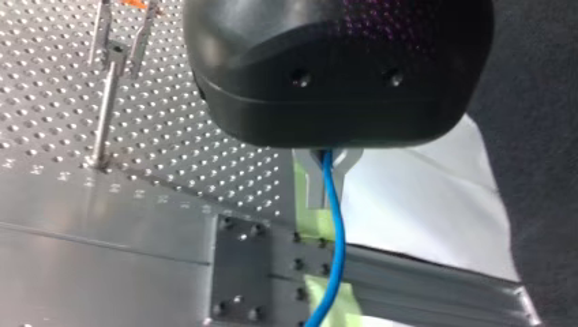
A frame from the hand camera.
**Question:** please estimate depth for pixel x=270, y=191
Answer in cm.
**Answer:** About 43.3 cm from the camera.

**Question:** How far back from the lens is pixel x=72, y=269 (cm)?
**Answer:** 30.1 cm, roughly.

**Question:** What's the camera's distance to pixel x=75, y=38 (cm)?
**Answer:** I'd say 44.2 cm.

**Question:** Depth of pixel x=169, y=34 from the viewer (cm)?
**Answer:** It's 51.9 cm away.

**Question:** Camera distance of pixel x=30, y=86 (cm)?
**Answer:** Estimated at 38.0 cm.

**Question:** which one is more distant pixel x=85, y=36 or pixel x=98, y=244
**Answer:** Pixel x=85, y=36, by depth.

